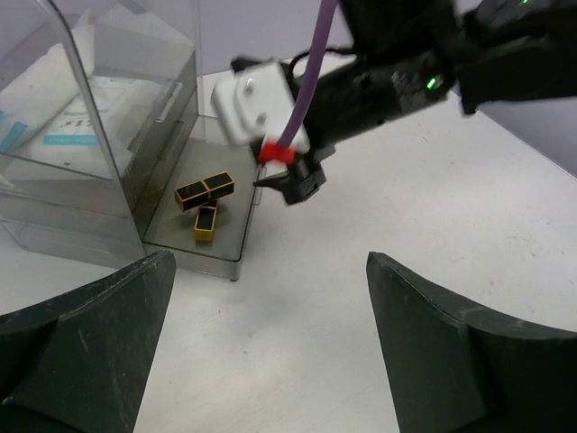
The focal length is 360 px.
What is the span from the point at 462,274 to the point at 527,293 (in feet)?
0.298

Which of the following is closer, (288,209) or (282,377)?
(282,377)

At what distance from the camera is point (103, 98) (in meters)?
0.362

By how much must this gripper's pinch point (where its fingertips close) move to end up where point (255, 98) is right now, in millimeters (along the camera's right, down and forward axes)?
(-11, -90, 65)

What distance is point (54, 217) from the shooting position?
0.349 metres

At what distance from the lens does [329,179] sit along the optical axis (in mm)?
555

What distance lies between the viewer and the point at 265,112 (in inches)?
8.56

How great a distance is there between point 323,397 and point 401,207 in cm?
30.3

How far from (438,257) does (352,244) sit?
0.404 feet

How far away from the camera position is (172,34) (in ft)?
1.350

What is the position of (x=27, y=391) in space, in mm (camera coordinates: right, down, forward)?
(-48, 33, 66)

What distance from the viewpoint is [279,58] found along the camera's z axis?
2.473 feet

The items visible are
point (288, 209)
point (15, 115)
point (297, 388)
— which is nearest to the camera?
point (15, 115)

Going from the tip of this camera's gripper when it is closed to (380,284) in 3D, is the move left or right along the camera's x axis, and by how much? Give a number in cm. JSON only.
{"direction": "right", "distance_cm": 4.2}

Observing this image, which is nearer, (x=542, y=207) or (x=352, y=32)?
(x=352, y=32)

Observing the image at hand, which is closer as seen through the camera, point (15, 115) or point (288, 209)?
point (15, 115)

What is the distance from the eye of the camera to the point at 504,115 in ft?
2.485

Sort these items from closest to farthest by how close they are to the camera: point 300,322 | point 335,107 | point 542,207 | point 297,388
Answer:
point 335,107
point 297,388
point 300,322
point 542,207

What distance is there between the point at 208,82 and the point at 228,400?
555mm

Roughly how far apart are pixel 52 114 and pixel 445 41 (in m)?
0.326

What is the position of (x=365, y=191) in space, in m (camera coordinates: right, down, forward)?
(0.130, -0.044, 0.549)

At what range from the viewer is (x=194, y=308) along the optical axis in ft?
1.323

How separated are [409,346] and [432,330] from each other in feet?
0.060

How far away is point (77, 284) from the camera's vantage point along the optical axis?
15.81 inches

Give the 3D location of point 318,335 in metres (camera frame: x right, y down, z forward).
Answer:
(0.042, 0.131, 0.402)

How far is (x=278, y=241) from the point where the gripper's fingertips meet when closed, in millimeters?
324

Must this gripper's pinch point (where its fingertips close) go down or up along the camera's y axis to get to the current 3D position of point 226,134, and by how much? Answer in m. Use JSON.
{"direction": "up", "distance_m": 0.070}
